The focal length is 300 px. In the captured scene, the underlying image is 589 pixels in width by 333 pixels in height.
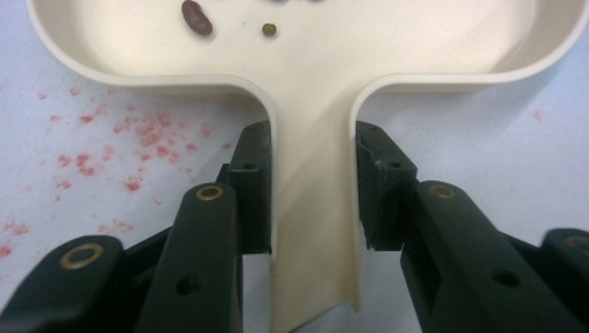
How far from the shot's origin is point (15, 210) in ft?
0.364

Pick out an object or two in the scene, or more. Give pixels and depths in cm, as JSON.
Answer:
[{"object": "red bean", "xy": [196, 17], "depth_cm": 10.0}]

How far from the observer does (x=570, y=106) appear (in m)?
0.109

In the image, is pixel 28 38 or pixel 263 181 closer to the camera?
pixel 263 181

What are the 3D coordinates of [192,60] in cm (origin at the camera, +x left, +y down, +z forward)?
(3.4, -3.6, 10.2)

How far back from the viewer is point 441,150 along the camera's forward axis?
0.357 ft

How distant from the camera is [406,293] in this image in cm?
10.7

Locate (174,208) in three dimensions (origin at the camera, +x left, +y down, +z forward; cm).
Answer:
(4.3, 1.6, 11.0)

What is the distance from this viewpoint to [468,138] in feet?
0.357

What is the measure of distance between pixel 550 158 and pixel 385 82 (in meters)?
0.073

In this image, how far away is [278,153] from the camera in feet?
0.327

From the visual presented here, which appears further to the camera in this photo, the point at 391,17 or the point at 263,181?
the point at 391,17

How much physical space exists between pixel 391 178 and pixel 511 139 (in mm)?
70

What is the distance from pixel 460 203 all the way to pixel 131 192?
106mm

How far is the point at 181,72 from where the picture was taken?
102 millimetres

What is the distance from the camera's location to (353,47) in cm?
10.2

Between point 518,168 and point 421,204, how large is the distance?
0.069 metres
